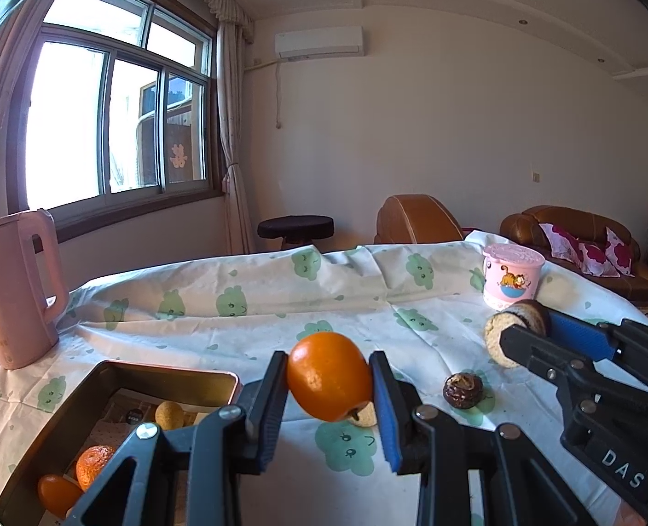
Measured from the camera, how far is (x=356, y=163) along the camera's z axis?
2334 millimetres

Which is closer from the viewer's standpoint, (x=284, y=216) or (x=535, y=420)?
(x=535, y=420)

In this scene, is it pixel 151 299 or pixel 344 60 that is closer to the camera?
pixel 151 299

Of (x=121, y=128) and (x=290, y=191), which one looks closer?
(x=121, y=128)

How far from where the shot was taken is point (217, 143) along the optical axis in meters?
2.08

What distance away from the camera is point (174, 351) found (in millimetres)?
269

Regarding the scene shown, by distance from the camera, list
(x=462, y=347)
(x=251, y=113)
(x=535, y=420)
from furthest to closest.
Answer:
(x=251, y=113)
(x=462, y=347)
(x=535, y=420)

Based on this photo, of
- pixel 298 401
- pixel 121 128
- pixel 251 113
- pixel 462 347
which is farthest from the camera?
pixel 251 113

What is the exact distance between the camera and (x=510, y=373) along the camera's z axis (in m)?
0.22

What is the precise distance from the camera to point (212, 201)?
2.06 m

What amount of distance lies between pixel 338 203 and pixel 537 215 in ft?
6.08

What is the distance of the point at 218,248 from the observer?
2.16 m

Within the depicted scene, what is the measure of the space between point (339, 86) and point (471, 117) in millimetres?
1199

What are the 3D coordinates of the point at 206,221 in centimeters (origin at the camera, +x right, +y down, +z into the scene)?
(-88.3, -32.4, 199.0)

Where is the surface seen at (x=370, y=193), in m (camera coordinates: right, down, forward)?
(0.404, -0.610, 2.391)

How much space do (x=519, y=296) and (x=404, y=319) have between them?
0.18 metres

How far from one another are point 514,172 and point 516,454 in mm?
2851

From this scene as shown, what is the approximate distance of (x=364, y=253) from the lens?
44.2cm

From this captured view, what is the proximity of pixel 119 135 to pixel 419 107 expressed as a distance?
2.28 metres

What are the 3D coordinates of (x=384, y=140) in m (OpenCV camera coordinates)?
(0.519, -1.071, 2.239)

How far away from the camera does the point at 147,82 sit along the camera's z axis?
4.214 ft

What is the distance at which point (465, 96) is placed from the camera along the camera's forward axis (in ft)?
6.53

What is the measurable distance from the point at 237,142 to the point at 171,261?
1.17 metres
